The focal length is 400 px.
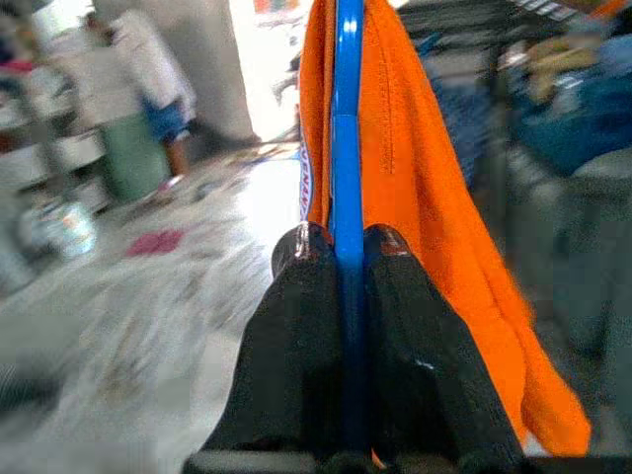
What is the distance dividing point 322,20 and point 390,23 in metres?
0.023

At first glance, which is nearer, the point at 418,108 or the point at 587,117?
the point at 418,108

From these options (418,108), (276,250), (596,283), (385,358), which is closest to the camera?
(385,358)

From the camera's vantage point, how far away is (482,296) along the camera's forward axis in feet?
0.404

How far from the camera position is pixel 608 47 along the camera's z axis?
0.986m

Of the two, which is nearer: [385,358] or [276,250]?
[385,358]

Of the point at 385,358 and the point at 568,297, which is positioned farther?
the point at 568,297

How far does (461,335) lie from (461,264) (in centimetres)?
6.6

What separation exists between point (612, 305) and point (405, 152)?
961 millimetres

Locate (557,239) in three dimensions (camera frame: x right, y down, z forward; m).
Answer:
(0.595, 0.020, 0.979)

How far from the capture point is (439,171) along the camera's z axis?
0.124 m

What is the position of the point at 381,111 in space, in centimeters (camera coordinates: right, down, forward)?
(1.9, -3.6, 11.8)

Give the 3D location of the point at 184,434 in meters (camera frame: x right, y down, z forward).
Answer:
(-0.310, 0.477, 0.937)

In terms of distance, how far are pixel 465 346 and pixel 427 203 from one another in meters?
0.071

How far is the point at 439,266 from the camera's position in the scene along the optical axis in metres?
0.127

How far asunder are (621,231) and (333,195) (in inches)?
37.95

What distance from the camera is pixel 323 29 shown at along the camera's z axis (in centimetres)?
12.7

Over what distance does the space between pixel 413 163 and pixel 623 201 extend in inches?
35.95

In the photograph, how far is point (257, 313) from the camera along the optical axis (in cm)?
6.9

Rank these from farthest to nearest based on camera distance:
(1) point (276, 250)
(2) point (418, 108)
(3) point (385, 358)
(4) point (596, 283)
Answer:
(4) point (596, 283) → (2) point (418, 108) → (1) point (276, 250) → (3) point (385, 358)

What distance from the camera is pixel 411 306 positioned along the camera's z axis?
6.6cm

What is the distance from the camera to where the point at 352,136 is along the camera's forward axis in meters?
0.101

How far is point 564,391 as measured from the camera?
14.1 centimetres
